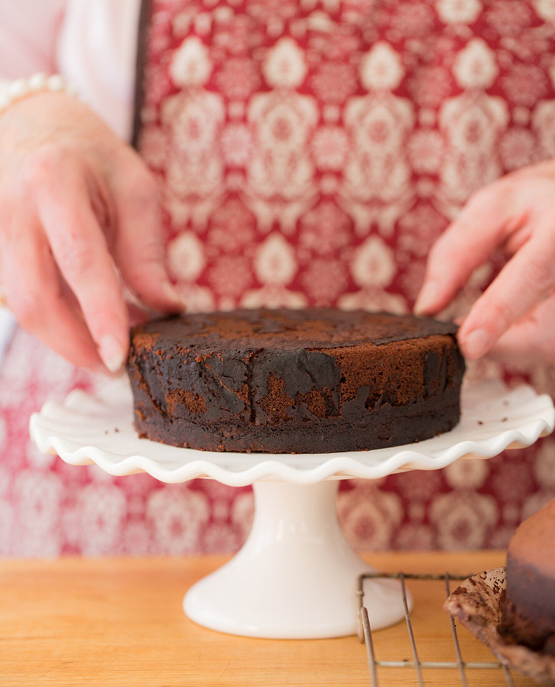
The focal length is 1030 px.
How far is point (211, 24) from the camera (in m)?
0.79
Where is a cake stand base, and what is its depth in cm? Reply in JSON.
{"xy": [292, 574], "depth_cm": 60.6}
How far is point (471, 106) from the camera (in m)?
0.78
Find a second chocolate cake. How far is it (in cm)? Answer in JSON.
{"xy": [295, 380], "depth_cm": 57.7}
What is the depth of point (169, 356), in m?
0.60
